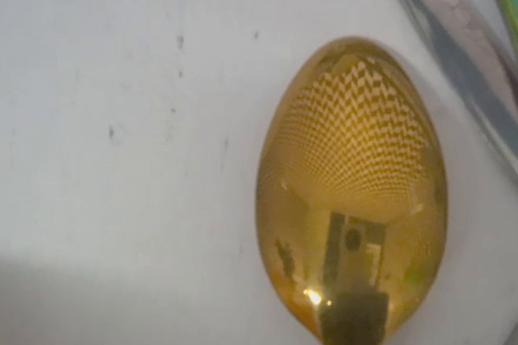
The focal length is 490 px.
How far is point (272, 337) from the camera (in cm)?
9.9
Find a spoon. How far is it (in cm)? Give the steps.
Pixel: (351, 180)
Edges: (263, 262), (439, 262)
Size in pixels = 439 - 263 = 176 px
True size ≈ 3.3 cm
Depth = focal length · true size / size in pixels = 490 · 3.3 / 176 = 9.2 cm
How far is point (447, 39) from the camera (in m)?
0.098
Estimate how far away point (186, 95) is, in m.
0.100
